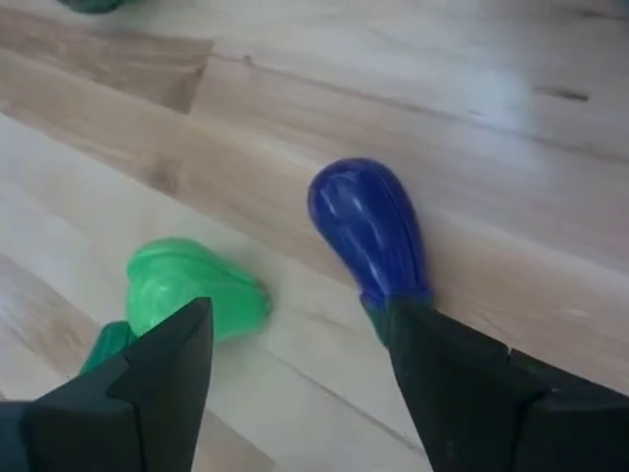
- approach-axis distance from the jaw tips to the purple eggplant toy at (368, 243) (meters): 0.041
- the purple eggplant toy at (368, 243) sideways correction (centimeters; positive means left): -2.7
